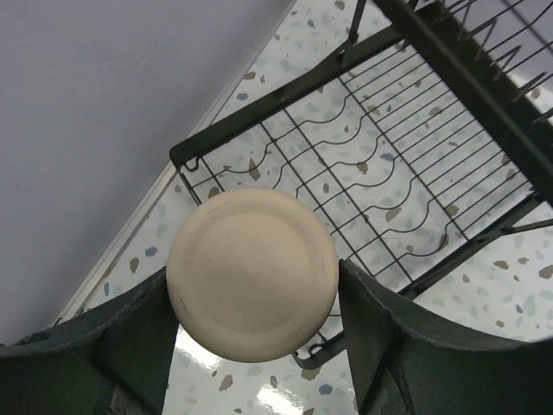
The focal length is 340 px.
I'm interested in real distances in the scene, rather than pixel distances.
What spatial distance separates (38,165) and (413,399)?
0.349 m

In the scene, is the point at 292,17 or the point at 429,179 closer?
the point at 429,179

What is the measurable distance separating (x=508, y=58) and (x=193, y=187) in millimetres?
493

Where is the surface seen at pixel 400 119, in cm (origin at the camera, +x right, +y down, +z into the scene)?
(16.7, -12.7, 47.3)

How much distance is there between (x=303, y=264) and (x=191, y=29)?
0.379 m

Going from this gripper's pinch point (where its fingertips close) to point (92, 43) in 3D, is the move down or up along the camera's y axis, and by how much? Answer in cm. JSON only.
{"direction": "up", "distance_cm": 16.7}

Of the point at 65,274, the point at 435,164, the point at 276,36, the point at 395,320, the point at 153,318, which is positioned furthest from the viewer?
the point at 276,36

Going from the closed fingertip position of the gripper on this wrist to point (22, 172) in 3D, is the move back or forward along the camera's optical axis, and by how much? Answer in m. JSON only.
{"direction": "forward", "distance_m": 0.141}

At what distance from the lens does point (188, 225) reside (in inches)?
4.57

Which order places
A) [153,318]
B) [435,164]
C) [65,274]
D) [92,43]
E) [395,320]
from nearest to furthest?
1. [395,320]
2. [153,318]
3. [92,43]
4. [65,274]
5. [435,164]

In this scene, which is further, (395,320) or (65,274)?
(65,274)

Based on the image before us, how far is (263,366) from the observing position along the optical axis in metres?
0.397

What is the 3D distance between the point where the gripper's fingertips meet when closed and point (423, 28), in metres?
0.187

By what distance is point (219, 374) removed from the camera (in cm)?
39.4

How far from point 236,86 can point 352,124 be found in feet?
0.573

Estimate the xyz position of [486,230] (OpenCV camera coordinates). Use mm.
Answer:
(251, 25, 410)

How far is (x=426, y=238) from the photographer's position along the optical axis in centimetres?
43.5

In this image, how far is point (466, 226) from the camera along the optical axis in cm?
43.9

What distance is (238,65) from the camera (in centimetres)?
49.7

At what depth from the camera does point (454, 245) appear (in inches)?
17.08

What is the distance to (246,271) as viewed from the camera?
113 millimetres

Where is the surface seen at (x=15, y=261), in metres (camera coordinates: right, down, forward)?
(-0.269, 0.052, 0.336)

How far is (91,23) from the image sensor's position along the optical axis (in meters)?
0.273

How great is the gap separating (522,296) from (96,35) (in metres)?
0.546

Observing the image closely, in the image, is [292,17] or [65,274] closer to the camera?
[65,274]

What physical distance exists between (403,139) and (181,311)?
428mm

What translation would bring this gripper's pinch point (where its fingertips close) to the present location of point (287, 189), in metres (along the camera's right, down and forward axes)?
(0.015, -0.051, 0.300)
